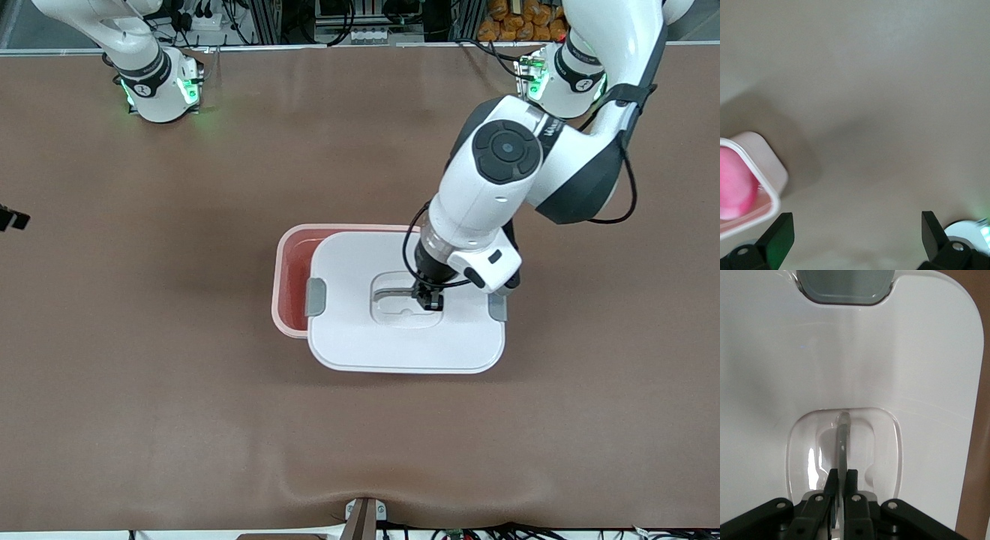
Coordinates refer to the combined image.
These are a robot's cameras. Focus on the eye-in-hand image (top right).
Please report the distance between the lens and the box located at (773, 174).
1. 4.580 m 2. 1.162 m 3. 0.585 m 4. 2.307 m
3.
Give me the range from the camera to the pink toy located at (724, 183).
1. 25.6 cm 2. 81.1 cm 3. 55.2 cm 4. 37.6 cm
3.
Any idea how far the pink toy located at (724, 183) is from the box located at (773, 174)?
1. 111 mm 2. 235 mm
1.
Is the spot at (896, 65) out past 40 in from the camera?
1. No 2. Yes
1.
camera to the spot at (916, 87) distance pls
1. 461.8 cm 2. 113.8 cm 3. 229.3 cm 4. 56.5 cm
4.
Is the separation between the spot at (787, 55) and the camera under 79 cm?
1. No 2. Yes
2.
